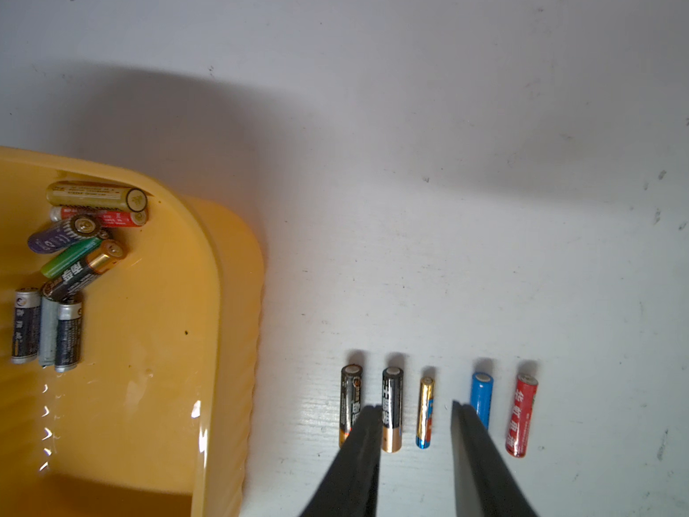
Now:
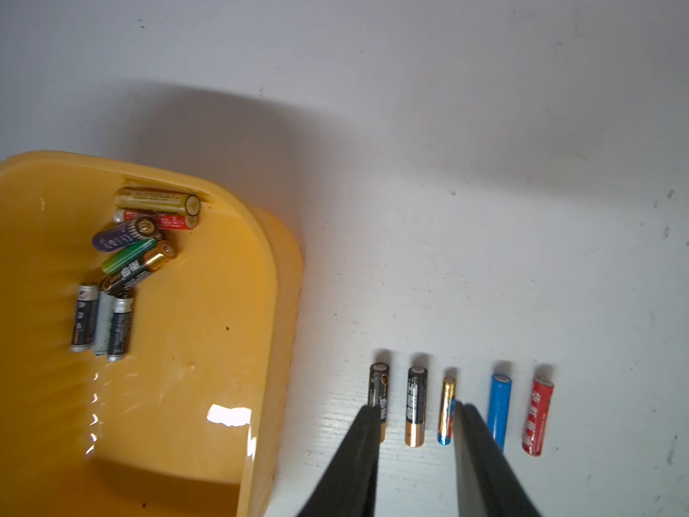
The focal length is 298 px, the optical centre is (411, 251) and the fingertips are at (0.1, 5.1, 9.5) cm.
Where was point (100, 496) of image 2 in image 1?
[58, 514]
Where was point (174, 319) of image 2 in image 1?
[128, 324]
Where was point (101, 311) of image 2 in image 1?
[44, 318]
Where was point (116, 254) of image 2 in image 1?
[58, 256]
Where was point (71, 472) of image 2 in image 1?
[25, 489]
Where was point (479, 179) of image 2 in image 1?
[454, 165]
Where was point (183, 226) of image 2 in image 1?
[130, 223]
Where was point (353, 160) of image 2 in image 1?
[316, 147]
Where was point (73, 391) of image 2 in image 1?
[20, 405]
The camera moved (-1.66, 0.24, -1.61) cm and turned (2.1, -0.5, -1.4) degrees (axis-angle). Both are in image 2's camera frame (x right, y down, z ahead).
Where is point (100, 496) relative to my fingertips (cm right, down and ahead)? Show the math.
Same point in image 1: (58, 514)
Lens distortion: small
With the camera's turn undone = (58, 514) rotated by (-2.1, 0.5, 1.4) degrees = (46, 522)
Disparity in x = 46 − 100 = -54 px
Pixels from centre = 46 − 411 = -365 px
Depth = (focal length × move right − pixels from centre × move ahead) ÷ disparity = (298 × (-1.66) − (-365) × (-1.61)) ÷ (-54) = (-494.68 − 587.65) ÷ (-54) = -1082.33 ÷ (-54) = 20.0 cm
Right of the camera ≈ -21.0 cm
Down from the camera ≈ 15.4 cm
From the fingertips = (right, down, depth) − fingertips = (-21.0, 15.4, 20.0) − (0.1, 5.1, 9.5) = (-21.1, 10.3, 10.5) cm
If I closed now, would that point be between the fingertips? no
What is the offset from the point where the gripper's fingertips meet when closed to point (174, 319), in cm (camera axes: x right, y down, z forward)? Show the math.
Same point in image 1: (128, 324)
Lens distortion: small
With the camera's turn undone = (128, 324) rotated by (-2.1, 0.5, 1.4) degrees = (128, 328)
Disparity in x = 128 − 174 = -46 px
Pixels from centre = 128 − 411 = -283 px
Depth = (focal length × move right − pixels from centre × move ahead) ÷ disparity = (298 × (-1.66) − (-283) × (-1.61)) ÷ (-46) = (-494.68 − 455.63) ÷ (-46) = -950.31 ÷ (-46) = 20.7 cm
Right of the camera ≈ -16.5 cm
Down from the camera ≈ 4.4 cm
From the fingertips = (right, down, depth) − fingertips = (-16.5, 4.4, 20.7) − (0.1, 5.1, 9.5) = (-16.6, -0.7, 11.2) cm
If I closed now, would that point be between the fingertips? no
